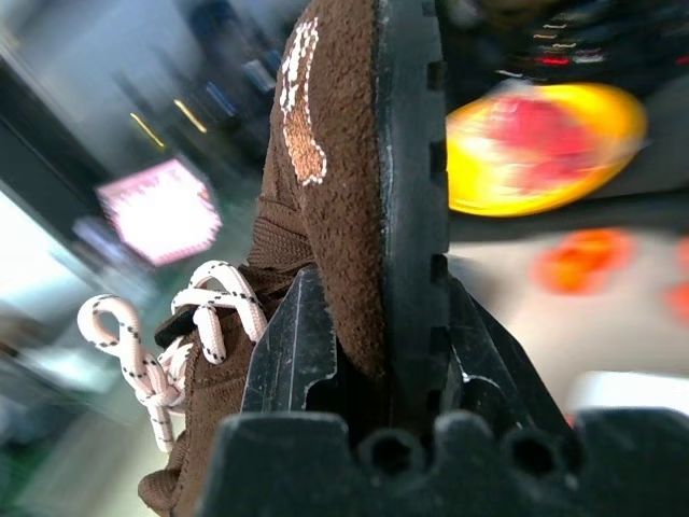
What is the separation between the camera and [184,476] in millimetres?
117

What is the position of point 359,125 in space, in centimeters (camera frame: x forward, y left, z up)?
(6.3, -0.3, 2.0)

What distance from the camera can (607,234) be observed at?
1.160 feet

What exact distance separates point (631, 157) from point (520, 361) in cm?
33.0

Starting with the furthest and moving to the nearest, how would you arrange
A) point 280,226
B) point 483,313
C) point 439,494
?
point 280,226
point 483,313
point 439,494

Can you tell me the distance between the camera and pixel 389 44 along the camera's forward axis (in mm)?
63

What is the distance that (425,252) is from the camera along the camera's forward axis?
2.47 inches

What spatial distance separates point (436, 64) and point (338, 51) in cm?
1.5

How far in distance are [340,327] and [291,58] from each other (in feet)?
0.153

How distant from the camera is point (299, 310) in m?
0.074

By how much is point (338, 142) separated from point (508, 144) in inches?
13.19

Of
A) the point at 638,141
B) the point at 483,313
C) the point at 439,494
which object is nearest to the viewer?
the point at 439,494

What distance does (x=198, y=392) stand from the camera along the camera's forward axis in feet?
0.368

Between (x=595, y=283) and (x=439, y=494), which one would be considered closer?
(x=439, y=494)

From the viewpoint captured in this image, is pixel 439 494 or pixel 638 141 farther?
pixel 638 141

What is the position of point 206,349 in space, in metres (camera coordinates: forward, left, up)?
(0.112, 0.035, -0.024)

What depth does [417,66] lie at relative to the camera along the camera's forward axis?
0.064 metres

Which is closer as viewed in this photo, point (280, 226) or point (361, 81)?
point (361, 81)

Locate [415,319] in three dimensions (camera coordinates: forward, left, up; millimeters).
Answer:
(64, -11, -9)

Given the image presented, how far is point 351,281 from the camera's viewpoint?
0.064 m

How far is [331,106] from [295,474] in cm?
5.2

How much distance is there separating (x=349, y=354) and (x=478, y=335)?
0.072 feet

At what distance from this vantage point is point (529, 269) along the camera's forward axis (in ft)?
1.168
